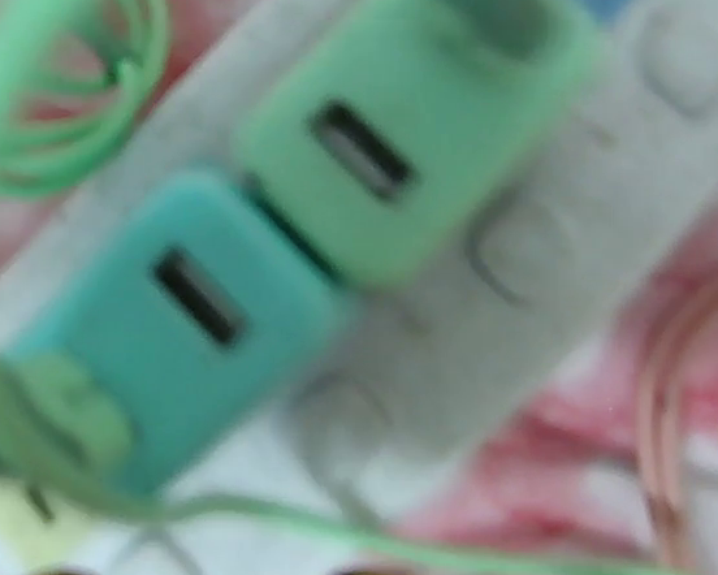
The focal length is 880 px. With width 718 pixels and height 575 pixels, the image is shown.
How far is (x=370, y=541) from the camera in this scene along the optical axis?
13.8 cm

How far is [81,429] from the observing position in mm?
86

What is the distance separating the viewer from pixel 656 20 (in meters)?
0.133

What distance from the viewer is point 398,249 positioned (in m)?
0.093

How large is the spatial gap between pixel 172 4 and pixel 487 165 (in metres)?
0.103

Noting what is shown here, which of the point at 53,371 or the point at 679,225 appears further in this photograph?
the point at 679,225

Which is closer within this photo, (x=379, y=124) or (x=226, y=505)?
(x=379, y=124)

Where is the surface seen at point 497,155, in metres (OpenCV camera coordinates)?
(0.015, -0.014, 0.092)

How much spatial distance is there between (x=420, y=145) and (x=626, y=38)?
0.061 m

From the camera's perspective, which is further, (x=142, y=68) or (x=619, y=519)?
(x=619, y=519)

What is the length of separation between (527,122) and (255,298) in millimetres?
35

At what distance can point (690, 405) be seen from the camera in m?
0.163

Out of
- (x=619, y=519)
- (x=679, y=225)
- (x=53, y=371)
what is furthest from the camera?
(x=619, y=519)

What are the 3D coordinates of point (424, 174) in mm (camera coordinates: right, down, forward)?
(7, -12, 92)

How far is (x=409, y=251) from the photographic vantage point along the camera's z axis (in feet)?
0.304

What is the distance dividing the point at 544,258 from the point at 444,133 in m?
0.049

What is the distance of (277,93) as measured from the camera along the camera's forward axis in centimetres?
9.3

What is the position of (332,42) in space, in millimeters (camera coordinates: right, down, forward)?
(-3, -27, 93)

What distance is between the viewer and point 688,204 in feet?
0.436

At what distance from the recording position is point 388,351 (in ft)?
0.450

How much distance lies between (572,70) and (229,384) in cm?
5.0

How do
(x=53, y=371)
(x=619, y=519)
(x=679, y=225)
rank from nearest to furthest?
(x=53, y=371) < (x=679, y=225) < (x=619, y=519)

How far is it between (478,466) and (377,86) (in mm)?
96
